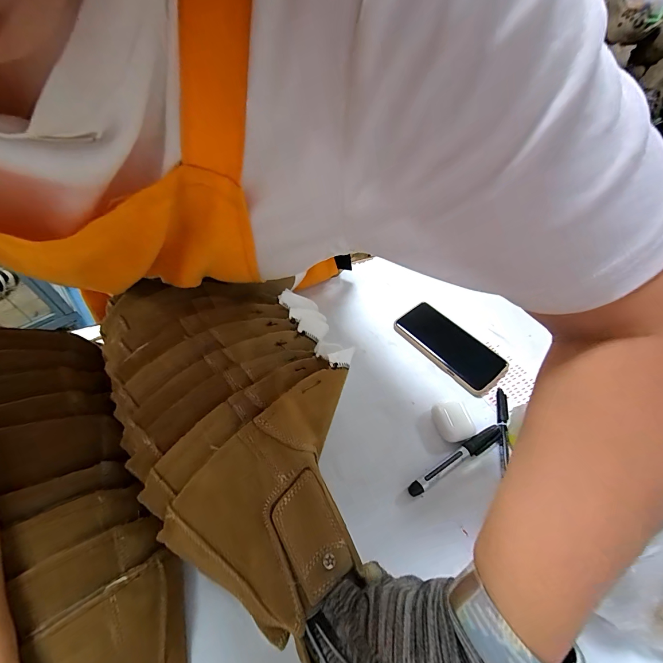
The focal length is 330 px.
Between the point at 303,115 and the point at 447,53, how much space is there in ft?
0.196

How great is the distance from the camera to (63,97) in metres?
0.133

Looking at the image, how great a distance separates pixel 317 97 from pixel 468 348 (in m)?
0.430

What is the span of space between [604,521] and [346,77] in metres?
0.233

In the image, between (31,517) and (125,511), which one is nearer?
(31,517)

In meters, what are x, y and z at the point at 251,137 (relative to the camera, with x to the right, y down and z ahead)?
(-0.037, -0.090, 0.155)

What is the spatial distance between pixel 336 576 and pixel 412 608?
5.1 centimetres

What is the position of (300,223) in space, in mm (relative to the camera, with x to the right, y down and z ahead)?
(-19, -68, 206)

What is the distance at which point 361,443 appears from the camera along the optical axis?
1.322 feet

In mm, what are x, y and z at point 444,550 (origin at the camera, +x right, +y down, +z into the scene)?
(117, 227, 330)

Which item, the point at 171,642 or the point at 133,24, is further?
the point at 171,642

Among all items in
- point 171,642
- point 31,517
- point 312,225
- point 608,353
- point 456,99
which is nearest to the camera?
point 456,99

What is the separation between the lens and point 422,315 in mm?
515

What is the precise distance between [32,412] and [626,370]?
1.336 feet

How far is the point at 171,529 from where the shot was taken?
0.235 m

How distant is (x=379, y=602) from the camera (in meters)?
0.191

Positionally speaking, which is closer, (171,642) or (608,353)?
(608,353)

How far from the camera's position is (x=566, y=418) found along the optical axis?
0.166 metres

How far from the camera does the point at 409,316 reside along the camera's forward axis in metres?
0.508

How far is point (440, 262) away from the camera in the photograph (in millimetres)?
186

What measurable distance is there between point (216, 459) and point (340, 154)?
0.692ft

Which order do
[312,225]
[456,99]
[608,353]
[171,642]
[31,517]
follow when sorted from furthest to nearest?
[171,642] → [31,517] → [312,225] → [608,353] → [456,99]

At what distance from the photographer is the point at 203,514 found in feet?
0.747
